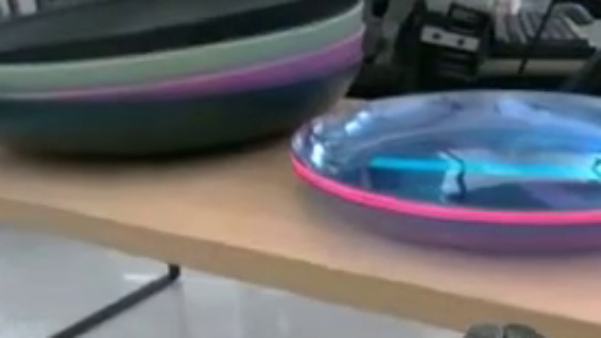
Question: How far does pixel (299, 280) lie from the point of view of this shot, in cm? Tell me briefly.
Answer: The picture puts pixel (299, 280) at a depth of 20.9cm.

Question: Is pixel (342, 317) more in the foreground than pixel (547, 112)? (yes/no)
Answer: No.

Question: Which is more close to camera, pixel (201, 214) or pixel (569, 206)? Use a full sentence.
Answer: Of pixel (201, 214) and pixel (569, 206), the lower depth value goes to pixel (569, 206).

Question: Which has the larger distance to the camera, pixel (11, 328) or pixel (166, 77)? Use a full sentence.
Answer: Comparing how far pixel (11, 328) and pixel (166, 77) are from the camera, the farther is pixel (11, 328).

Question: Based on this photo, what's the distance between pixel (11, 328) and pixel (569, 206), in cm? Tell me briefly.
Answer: Pixel (569, 206) lies at a distance from pixel (11, 328) of about 40.3cm.

